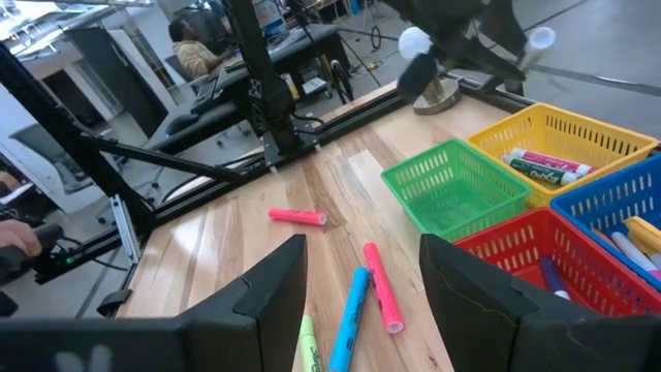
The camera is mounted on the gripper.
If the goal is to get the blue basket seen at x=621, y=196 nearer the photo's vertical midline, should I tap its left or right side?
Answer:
right
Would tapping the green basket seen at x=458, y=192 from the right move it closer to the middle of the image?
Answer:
yes
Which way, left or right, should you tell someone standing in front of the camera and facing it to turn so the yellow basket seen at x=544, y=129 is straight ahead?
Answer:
left
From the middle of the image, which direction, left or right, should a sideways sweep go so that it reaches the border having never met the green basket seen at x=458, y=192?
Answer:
left
